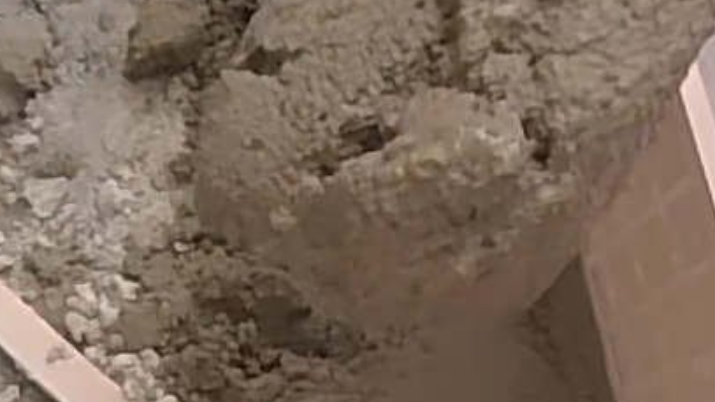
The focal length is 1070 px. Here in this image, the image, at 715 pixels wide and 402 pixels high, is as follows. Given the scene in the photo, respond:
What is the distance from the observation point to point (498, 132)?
18.9 cm

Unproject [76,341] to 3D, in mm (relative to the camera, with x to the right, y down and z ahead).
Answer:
(-112, 56, 417)

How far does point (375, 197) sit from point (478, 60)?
0.107ft

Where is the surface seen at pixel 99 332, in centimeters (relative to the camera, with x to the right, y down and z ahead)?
(-10.3, 5.3, 41.9)

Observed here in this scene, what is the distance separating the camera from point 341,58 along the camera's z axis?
8.53 inches

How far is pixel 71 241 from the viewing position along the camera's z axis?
439mm

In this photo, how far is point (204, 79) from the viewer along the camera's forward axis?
1.500 feet

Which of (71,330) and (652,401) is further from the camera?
(71,330)

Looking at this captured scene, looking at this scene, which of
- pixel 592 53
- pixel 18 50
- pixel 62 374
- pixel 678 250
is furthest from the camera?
pixel 18 50

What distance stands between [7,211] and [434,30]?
28.9cm

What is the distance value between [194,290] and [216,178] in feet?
0.669

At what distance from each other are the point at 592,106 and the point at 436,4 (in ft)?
0.129

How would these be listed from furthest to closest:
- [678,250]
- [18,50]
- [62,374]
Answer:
[18,50], [62,374], [678,250]

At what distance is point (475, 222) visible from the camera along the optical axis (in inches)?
7.69

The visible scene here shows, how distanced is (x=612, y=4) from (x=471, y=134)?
1.57 inches

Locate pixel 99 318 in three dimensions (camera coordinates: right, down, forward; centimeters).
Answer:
(-10.4, 4.7, 42.1)

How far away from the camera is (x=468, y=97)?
0.200m

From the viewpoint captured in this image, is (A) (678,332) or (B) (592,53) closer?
(B) (592,53)

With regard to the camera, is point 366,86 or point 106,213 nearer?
point 366,86

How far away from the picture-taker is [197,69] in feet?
1.499

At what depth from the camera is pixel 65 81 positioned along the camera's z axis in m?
0.463

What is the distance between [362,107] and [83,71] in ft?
0.930

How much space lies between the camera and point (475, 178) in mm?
189
